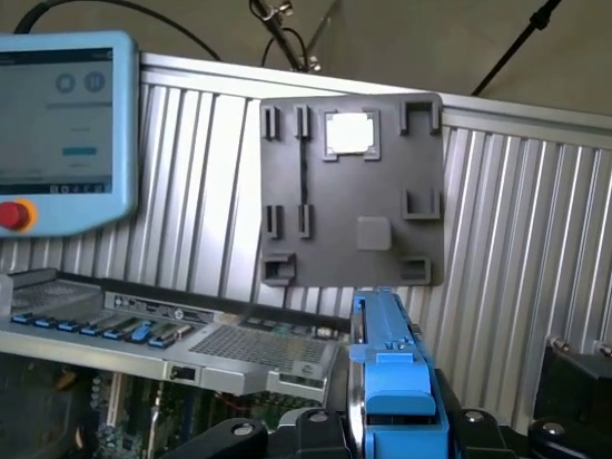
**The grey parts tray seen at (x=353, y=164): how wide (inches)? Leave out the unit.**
8.1

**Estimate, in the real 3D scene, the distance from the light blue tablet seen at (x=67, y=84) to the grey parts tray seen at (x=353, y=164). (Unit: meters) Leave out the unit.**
0.335

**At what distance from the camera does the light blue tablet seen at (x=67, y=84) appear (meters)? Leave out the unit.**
0.488

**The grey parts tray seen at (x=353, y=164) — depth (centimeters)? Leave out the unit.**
49.6

